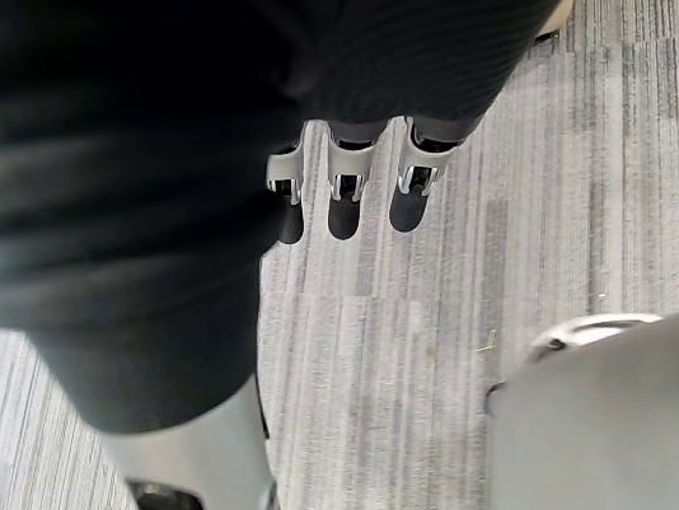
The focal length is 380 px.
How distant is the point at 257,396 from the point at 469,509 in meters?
0.581

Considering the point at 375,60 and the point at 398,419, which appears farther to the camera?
the point at 398,419

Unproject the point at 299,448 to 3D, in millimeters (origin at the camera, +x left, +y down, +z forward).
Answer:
(66, 322, 626)

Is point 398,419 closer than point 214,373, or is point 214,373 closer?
point 214,373

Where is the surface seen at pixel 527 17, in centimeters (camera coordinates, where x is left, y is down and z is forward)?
(-3.4, -4.3, 7.4)

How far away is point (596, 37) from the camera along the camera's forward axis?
58.3 centimetres

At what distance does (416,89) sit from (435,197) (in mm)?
559

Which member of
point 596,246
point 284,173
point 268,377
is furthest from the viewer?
point 268,377

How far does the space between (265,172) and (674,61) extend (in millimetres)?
709

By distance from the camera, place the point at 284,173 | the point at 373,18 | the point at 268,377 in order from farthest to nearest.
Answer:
the point at 268,377 > the point at 284,173 > the point at 373,18

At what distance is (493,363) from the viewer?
552mm

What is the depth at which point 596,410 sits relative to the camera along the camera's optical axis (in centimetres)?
18.4

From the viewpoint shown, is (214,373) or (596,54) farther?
(596,54)

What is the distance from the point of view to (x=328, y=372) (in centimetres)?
63.3

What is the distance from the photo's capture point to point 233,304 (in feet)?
0.214

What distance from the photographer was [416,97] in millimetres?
87

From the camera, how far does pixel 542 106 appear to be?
594 mm

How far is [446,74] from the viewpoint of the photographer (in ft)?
0.266

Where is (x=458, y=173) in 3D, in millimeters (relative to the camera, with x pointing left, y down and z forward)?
(-186, -127, 619)

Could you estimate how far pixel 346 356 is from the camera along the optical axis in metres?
0.629

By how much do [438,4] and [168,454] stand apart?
0.284ft

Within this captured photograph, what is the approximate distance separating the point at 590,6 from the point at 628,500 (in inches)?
26.82
